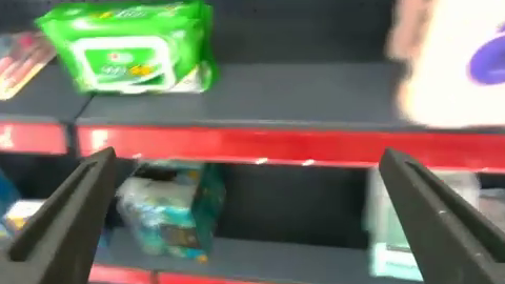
1. Does the green wipes pack located at (125,43) have a width larger than 6 cm? True or false?
true
2. From this vantage point, how far off is the toilet paper pack located at (488,52) (centimetres)?
29.7 cm
3. Could you work out the distance between the toilet paper pack located at (488,52) and the green wipes pack located at (125,43) (centimetres)?
35.9 cm
4. how big is the green wipes pack located at (125,43) lengthwise
[centimetres]
18.5 cm
5. I want to know how far the green wipes pack located at (125,43) is from the camera. [centimetres]
39.6 cm
